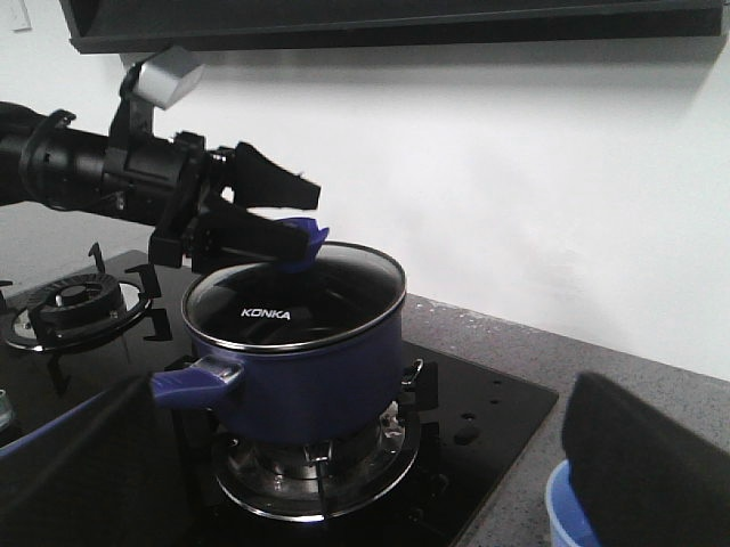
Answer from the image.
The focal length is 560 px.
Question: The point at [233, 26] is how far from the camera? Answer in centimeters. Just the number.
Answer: 66.4

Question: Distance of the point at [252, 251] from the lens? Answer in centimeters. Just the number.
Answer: 38.3

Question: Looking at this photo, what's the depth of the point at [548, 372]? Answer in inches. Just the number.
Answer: 21.9

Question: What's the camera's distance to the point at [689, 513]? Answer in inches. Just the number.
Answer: 2.9

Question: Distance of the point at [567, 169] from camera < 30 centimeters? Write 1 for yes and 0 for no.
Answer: 0

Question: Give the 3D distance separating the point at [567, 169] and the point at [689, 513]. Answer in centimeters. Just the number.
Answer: 50.4

